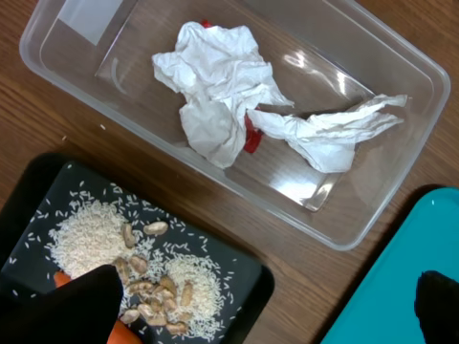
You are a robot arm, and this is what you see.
How much left-right adjustment before the fingers are lined up with the black tray at (54, 176) in cm? Just the number. Use signs: + is right.
Answer: -22.9
Along the line the hand is pointing, how far ahead of the fingertips does the black tray at (54, 176) lie in cm? Just the number.
Answer: 22.0
